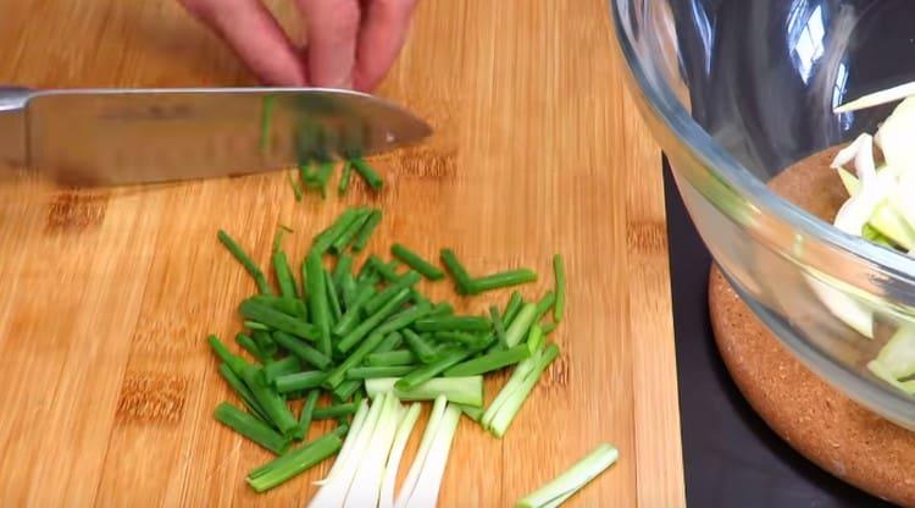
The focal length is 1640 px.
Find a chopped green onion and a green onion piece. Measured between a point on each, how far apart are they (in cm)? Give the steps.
Chopped green onion: pixel (319, 299), depth: about 65.9 cm
Green onion piece: pixel (433, 390), depth: about 64.3 cm
Difference across the image: about 5.8 cm
Depth difference = 65.9 - 64.3 = 1.6 cm
Total distance = sqrt(difference across the image^2 + depth difference^2) = sqrt(5.8^2 + 1.6^2) = 6.0 cm
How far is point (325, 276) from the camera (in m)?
0.671
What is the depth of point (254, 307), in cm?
66.2
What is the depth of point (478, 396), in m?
0.642
